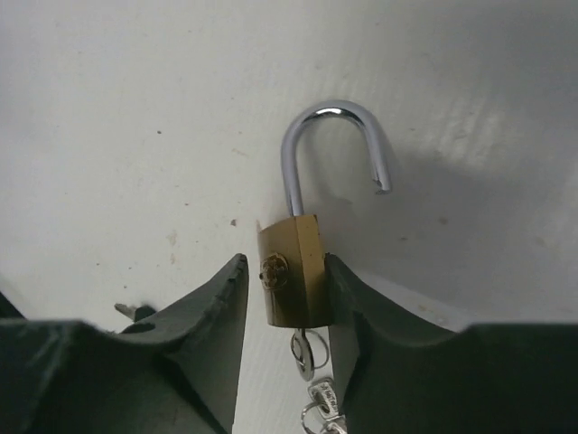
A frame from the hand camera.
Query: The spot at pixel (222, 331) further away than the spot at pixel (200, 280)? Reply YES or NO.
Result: NO.
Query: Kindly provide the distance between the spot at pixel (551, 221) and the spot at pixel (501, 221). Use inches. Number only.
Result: 0.5
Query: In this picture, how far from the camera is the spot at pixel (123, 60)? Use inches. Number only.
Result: 7.9
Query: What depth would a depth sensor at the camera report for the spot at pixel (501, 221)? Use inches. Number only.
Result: 4.5
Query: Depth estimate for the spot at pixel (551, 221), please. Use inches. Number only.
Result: 4.2
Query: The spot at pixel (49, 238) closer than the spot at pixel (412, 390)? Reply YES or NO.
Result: NO.
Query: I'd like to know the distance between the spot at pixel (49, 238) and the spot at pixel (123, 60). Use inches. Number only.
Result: 7.6
